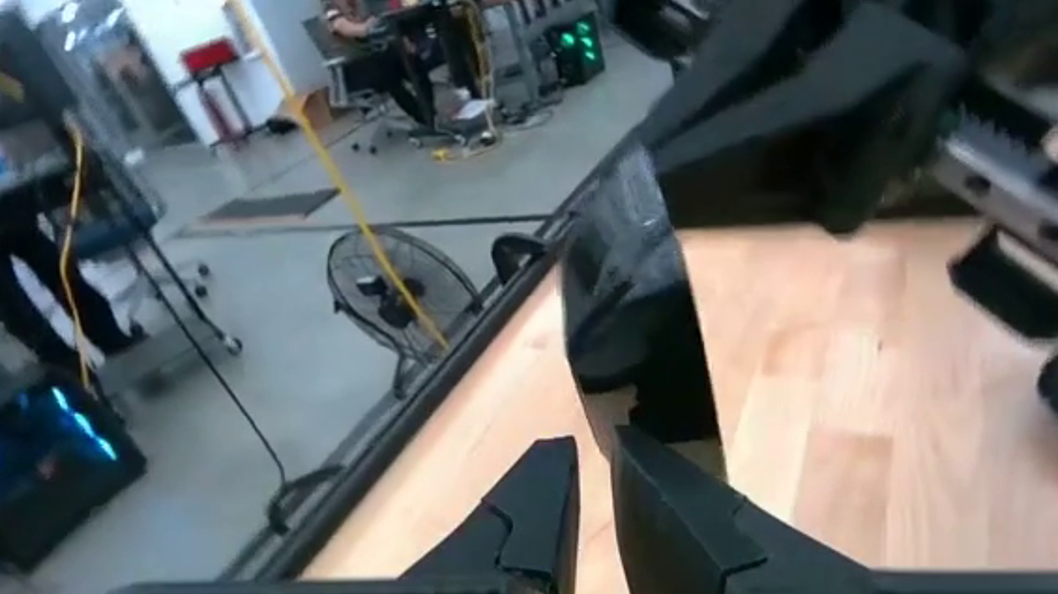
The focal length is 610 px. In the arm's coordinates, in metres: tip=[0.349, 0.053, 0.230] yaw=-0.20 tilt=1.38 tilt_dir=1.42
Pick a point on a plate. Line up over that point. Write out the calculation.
Plate: at (637, 334)
Where the gripper would land: below the picture
Error right in the picture ~ 0.014 m
Error up in the picture ~ 0.011 m
Picture right, in the arm's axes = (cos(yaw), sin(yaw)) = (cos(-0.20), sin(-0.20)) = (0.980, -0.199)
Picture up, in the arm's axes = (-sin(yaw), cos(yaw)) = (0.199, 0.980)
Move = error right * picture right + error up * picture up = 0.014 * (0.980, -0.199) + 0.011 * (0.199, 0.980) = (0.016, 0.008) m
Target = tip + move = (0.349, 0.053) + (0.016, 0.008) = (0.365, 0.061) m
Length of the move = sqrt(0.016**2 + 0.008**2) = 0.018 m
Lined up before the move (within 0.02 m)? 0.018 < 0.02, so yes
